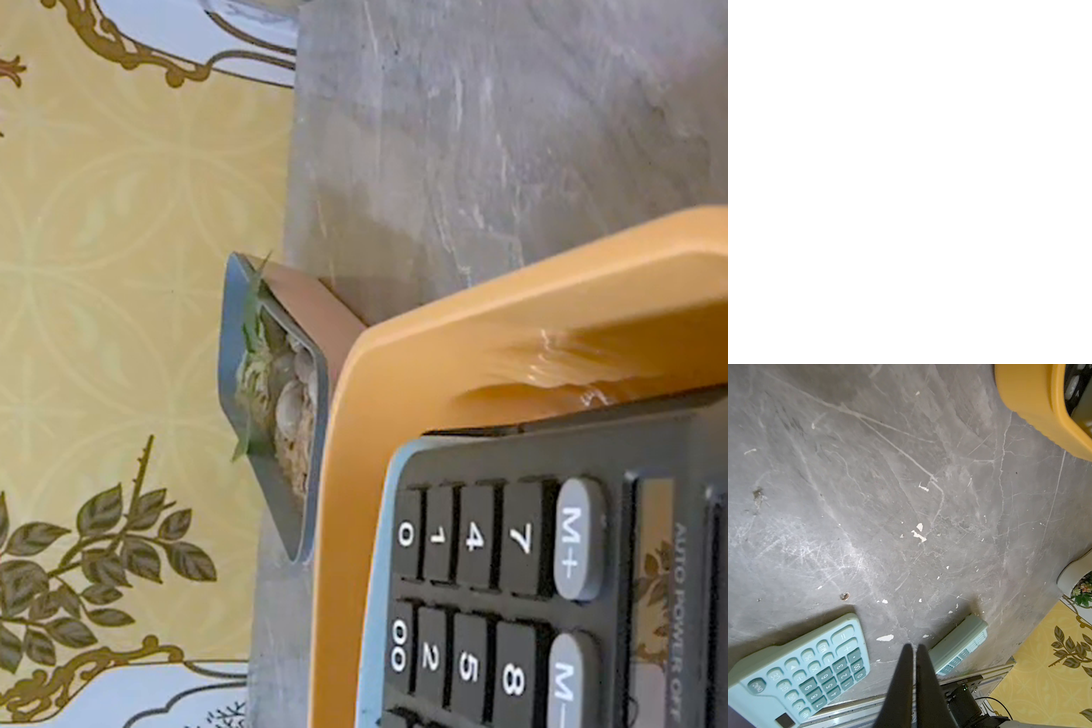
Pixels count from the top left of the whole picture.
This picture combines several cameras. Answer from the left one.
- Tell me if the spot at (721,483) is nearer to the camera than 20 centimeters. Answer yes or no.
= yes
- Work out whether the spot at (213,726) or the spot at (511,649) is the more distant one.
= spot at (213,726)
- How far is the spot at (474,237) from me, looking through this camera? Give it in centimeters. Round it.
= 39
